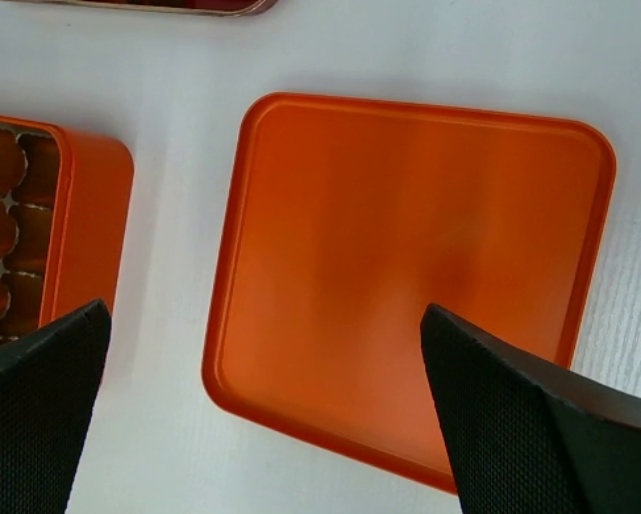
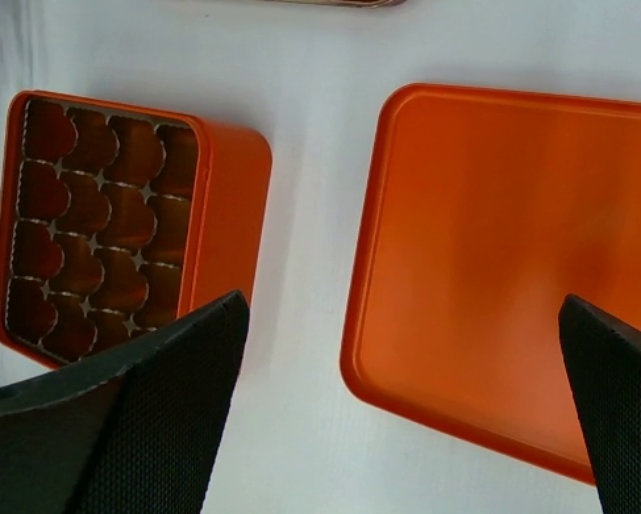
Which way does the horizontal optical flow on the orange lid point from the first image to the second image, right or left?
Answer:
Right
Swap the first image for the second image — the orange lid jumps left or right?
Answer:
Right
